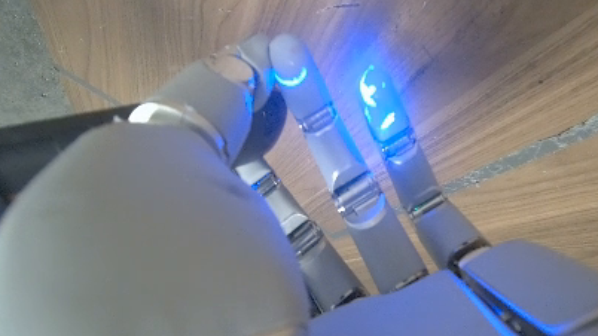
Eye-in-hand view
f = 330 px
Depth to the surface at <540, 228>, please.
345 mm

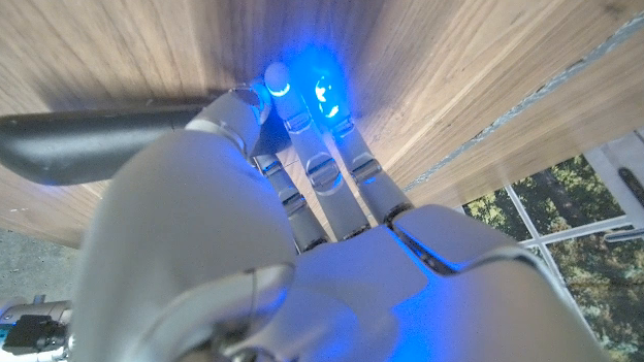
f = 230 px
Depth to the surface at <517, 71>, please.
167 mm

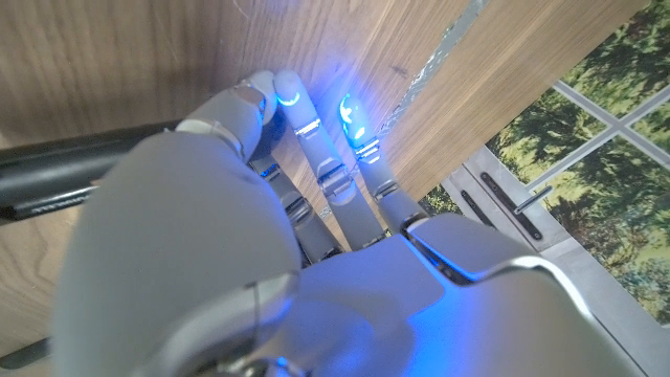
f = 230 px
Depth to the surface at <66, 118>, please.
130 mm

